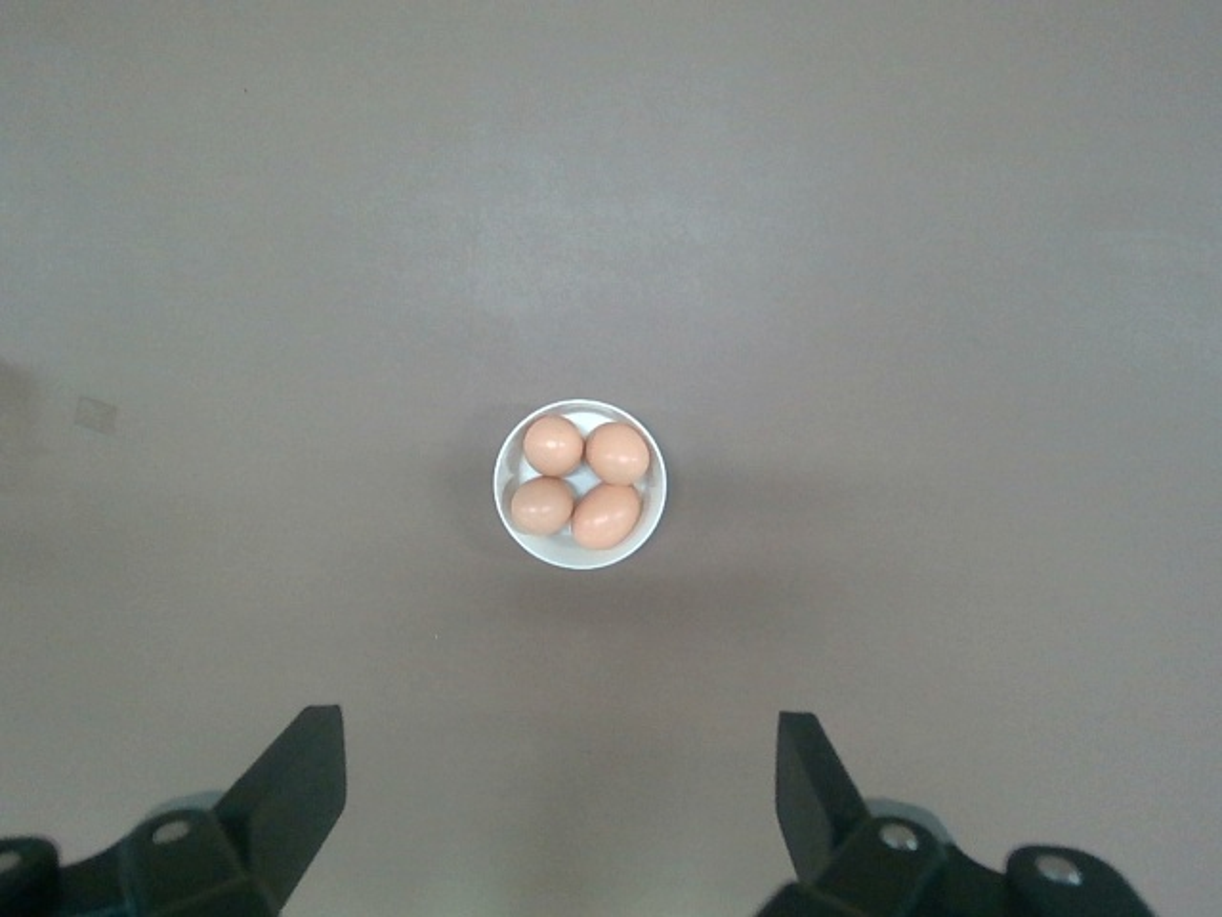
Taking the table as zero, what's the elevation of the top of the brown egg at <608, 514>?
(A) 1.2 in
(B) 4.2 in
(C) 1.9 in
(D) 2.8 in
(C)
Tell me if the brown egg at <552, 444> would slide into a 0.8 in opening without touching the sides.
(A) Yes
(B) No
(B)
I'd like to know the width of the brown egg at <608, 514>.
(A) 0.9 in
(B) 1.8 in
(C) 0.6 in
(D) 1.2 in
(B)
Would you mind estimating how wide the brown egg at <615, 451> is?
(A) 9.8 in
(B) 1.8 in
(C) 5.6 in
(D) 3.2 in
(B)
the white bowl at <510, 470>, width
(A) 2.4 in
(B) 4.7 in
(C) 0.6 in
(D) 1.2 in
(B)
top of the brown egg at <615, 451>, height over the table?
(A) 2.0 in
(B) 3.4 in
(A)
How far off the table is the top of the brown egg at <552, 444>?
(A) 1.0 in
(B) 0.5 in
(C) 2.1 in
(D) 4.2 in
(C)
